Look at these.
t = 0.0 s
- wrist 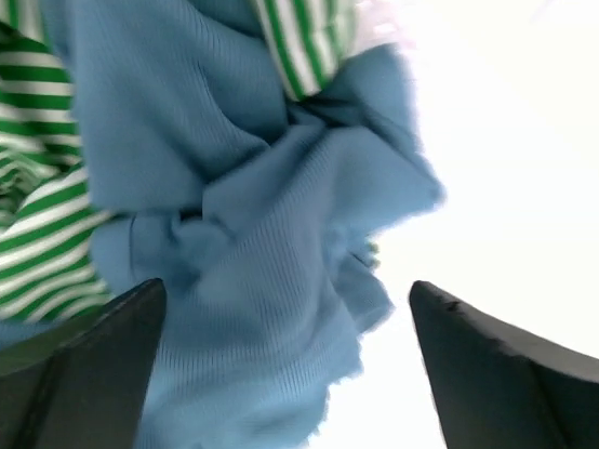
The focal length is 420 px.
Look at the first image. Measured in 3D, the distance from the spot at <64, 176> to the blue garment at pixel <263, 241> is 8.4 cm.
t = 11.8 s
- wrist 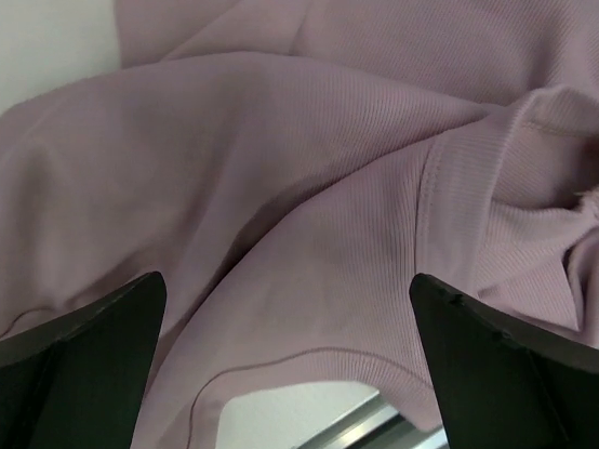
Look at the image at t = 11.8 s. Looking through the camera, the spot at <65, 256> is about 17.1 cm away.
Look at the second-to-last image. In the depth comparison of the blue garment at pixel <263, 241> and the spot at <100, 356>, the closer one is the spot at <100, 356>.
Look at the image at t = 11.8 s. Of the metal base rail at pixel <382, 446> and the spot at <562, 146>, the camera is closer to the spot at <562, 146>.
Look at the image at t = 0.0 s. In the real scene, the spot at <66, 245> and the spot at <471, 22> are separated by 24.7 cm, point to point.
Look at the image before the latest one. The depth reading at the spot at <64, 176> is 16.4 cm.
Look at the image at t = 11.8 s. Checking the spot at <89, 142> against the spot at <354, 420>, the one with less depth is the spot at <89, 142>.
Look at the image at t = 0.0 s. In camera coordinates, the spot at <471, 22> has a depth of 25.0 cm.
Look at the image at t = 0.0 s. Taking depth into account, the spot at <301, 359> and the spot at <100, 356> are 8.4 cm apart.
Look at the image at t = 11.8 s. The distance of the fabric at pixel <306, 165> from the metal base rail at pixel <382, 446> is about 16.7 cm.
